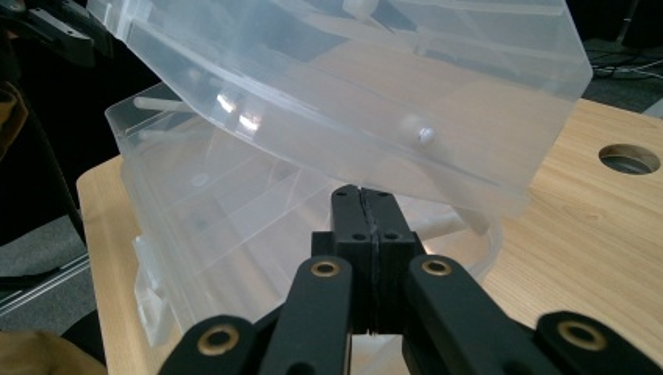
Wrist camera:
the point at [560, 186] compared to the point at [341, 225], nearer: The point at [341, 225].
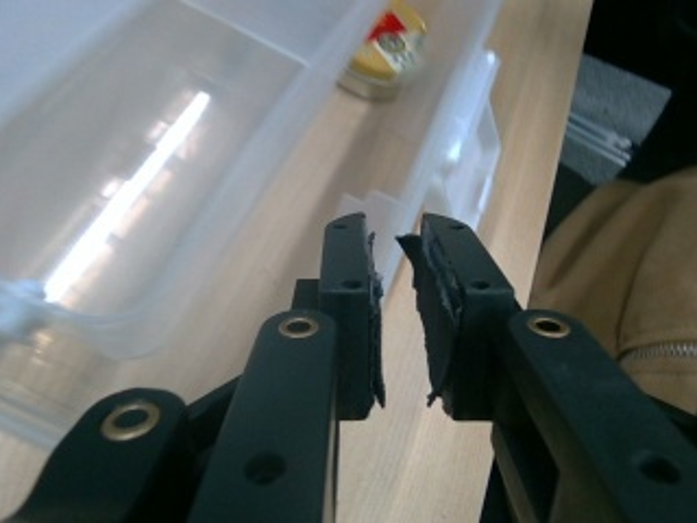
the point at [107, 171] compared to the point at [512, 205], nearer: The point at [107, 171].
